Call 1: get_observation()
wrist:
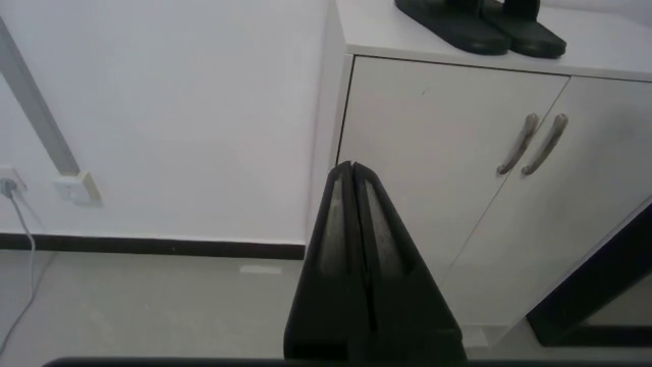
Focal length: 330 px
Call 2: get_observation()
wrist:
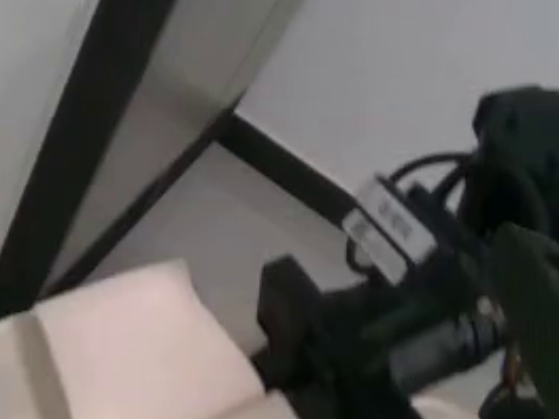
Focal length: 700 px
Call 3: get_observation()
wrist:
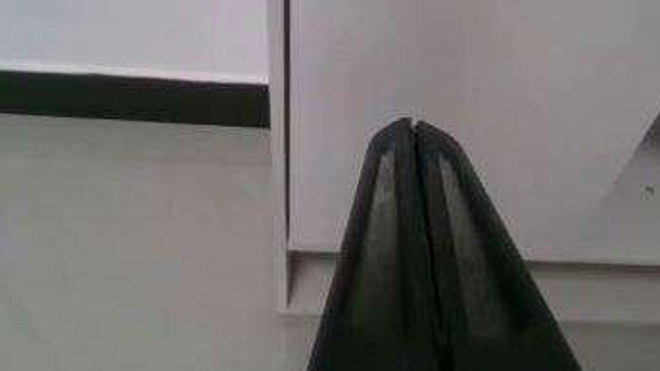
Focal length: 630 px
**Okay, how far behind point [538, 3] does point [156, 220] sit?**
39.8cm

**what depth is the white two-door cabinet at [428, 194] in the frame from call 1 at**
52.7cm

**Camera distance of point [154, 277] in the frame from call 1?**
101.3cm

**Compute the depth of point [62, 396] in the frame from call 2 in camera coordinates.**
28.8cm

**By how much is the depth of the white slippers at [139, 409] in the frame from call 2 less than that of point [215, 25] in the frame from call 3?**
45.8cm

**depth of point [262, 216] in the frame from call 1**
98.1cm

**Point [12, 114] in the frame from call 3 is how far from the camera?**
84.7cm

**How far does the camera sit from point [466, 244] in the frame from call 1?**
62.5cm

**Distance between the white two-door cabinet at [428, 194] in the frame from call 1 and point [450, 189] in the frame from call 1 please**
3.6cm

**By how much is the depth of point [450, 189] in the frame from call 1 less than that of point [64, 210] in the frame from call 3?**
25.0cm

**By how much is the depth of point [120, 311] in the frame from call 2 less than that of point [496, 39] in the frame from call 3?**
8.3cm

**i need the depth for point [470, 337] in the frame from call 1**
102.3cm

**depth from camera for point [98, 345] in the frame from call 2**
30.0cm

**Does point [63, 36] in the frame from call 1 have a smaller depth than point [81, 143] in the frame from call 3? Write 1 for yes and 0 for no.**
1

